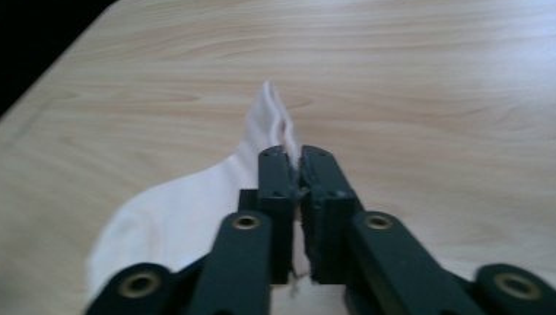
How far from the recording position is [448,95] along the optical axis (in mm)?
171

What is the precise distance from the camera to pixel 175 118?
0.248 m

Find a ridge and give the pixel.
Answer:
(276,115)

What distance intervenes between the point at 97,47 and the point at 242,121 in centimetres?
30.2

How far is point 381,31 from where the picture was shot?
22.0 centimetres

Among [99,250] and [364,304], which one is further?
[99,250]

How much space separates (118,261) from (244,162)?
9.3 cm

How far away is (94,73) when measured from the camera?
0.357 m

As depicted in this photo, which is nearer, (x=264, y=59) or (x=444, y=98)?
(x=444, y=98)

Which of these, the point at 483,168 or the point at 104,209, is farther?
the point at 104,209

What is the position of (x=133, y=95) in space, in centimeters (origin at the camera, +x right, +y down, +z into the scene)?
(-13.7, -5.9, 29.5)

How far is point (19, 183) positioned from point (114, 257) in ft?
0.569

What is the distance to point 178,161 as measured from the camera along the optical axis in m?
0.219

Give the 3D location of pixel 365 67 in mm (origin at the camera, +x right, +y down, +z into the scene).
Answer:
(56, -58, 205)

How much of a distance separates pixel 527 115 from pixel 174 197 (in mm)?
194

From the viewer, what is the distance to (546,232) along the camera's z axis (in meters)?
0.122

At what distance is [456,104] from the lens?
16.6 centimetres

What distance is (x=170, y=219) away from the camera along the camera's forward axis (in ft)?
0.623
